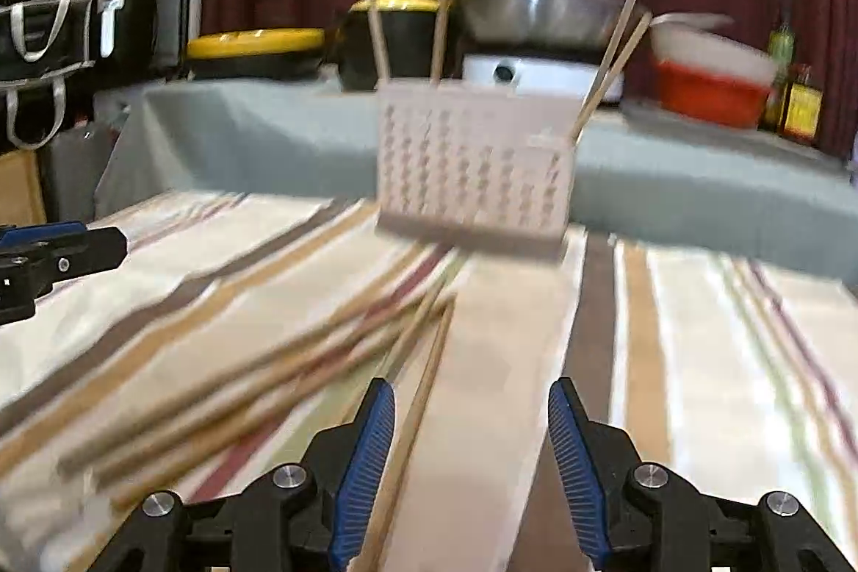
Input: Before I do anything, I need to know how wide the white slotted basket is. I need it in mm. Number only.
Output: 128
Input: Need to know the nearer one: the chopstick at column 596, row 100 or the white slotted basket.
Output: chopstick
